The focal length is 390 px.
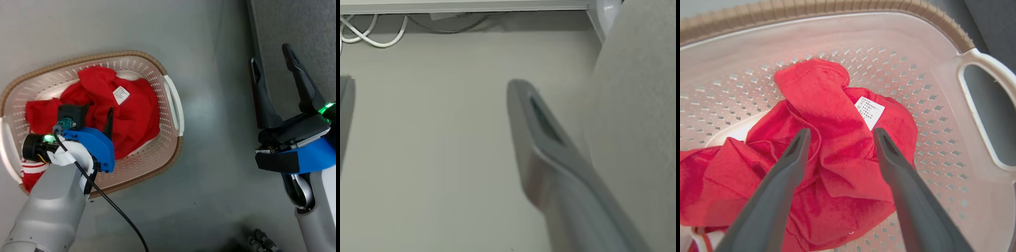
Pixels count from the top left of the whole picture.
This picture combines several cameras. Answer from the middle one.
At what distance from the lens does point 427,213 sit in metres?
0.485

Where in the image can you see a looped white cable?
[349,39]

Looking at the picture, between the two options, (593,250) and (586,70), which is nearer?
(593,250)

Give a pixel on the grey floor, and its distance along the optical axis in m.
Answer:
(436, 183), 0.511 m

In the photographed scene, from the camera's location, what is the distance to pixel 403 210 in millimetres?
484

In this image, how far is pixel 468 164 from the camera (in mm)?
534

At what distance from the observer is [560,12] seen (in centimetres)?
76.0

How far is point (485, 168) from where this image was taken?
1.746ft

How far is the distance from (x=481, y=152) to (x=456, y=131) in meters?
0.052

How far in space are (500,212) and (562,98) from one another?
0.710ft

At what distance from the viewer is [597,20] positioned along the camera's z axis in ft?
2.101

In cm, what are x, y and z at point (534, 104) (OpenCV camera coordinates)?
(0.6, -0.5, 9.5)

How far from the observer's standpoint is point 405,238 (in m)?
0.463

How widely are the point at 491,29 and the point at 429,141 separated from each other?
277 millimetres

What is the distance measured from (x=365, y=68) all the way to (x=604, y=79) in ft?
1.382

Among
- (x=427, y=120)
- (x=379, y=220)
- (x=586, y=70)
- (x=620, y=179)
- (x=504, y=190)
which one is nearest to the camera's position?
(x=620, y=179)

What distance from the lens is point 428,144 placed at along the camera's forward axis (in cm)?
54.8

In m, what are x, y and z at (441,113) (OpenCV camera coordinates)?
(-0.102, -0.017, 0.583)

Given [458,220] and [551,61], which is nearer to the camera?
[458,220]
